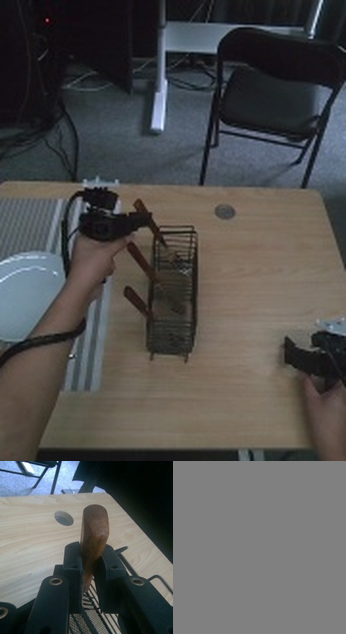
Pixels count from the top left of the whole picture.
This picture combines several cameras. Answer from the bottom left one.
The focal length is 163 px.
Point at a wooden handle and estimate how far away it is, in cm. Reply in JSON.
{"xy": [93, 536], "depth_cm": 7.8}
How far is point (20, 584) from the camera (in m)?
0.255
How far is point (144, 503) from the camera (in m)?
1.286
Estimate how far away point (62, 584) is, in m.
0.069
